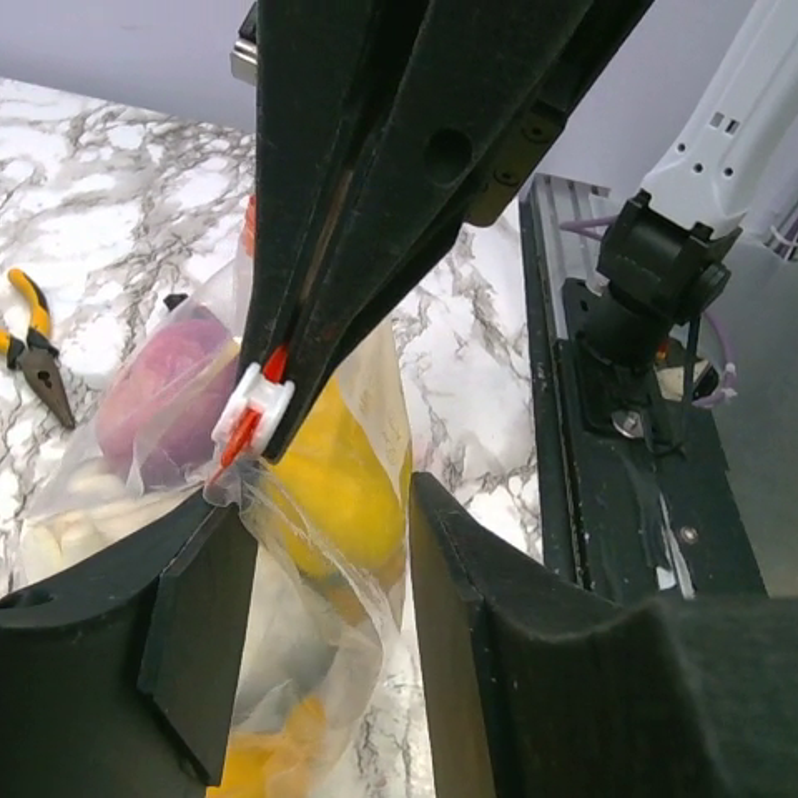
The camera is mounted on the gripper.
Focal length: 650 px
[request] Tell me if the pliers near (32, 356) is further right than the fingers. Answer yes or no.
[reply] No
